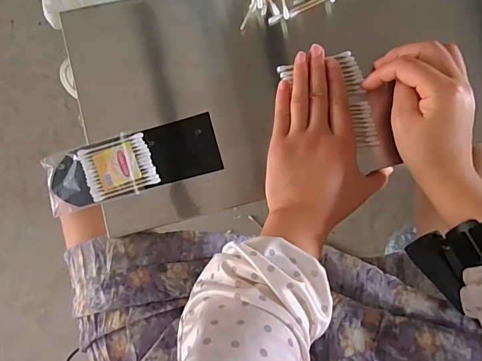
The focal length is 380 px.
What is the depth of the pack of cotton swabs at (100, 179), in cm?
39.3
